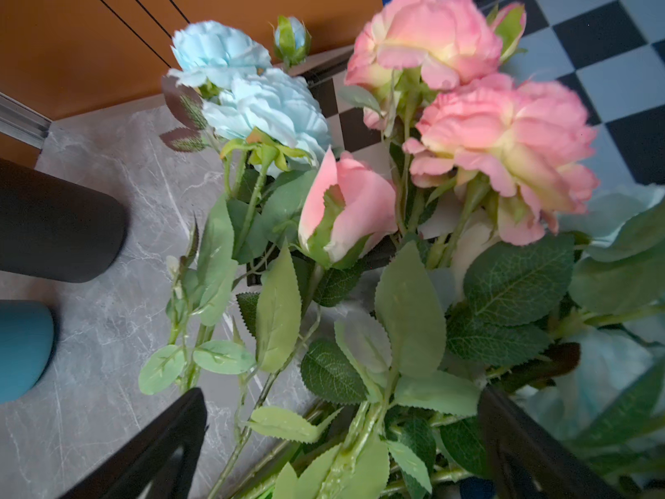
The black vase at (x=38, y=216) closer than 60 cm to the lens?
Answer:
Yep.
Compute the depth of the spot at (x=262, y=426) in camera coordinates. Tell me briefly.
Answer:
Its depth is about 16 cm.
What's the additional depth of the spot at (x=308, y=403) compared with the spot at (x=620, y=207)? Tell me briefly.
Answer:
That's about 9 cm.
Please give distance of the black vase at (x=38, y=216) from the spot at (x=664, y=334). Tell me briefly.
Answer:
approx 43 cm
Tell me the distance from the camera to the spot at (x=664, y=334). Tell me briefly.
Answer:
It's about 11 cm away.
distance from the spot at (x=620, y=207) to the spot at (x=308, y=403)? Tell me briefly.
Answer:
That's roughly 21 cm.
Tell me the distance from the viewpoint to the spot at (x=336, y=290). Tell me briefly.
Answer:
17 cm or so.
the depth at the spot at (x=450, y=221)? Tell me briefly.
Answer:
I'd say 16 cm.
